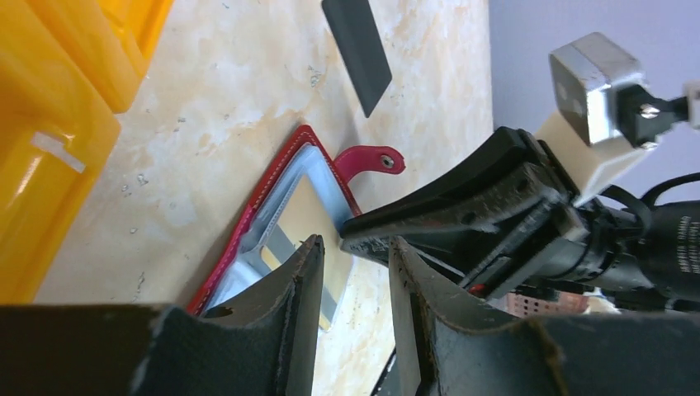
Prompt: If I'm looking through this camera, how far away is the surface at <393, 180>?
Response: 31.3 cm.

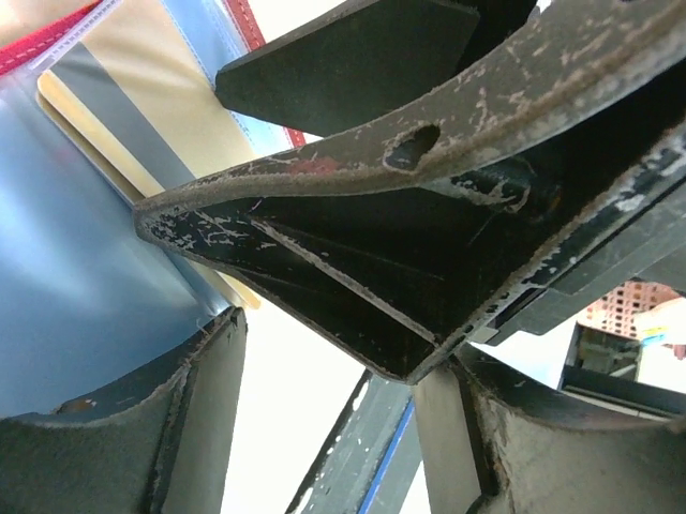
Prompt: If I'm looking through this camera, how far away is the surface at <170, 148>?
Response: 13.8 cm.

